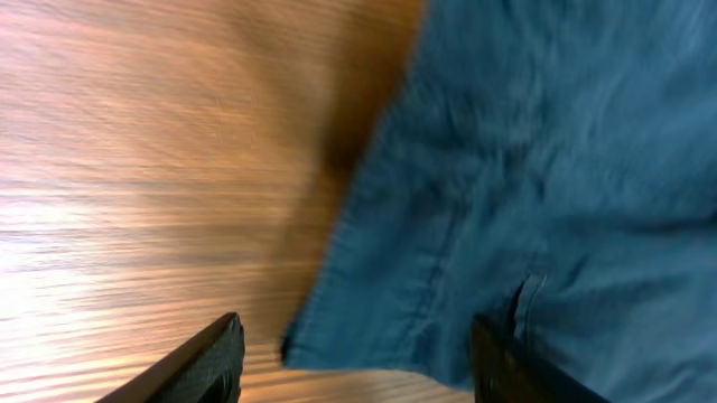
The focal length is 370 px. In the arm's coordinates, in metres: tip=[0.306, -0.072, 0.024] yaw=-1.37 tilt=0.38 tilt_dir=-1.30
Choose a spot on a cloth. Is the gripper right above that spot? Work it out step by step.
Cloth: at (529, 216)
Where the gripper would land: (314, 253)
Error right in the image ≈ 0.088 m
Error up in the image ≈ 0.003 m
Image right, in the arm's axes = (cos(yaw), sin(yaw)) = (cos(-1.37), sin(-1.37)) = (0.199, -0.980)
Image up, in the arm's axes = (-sin(yaw), cos(yaw)) = (0.980, 0.199)
Move = error right × image right + error up × image up = 0.088 × (0.199, -0.980) + 0.003 × (0.980, 0.199) = (0.020, -0.086) m
New position = tip + move = (0.306, -0.072) + (0.020, -0.086) = (0.326, -0.158) m
Length of the move = √(0.020² + (-0.086)²) = 0.088 m
Lined up (within 0.02 m)? 0.088 ≥ 0.02, so no
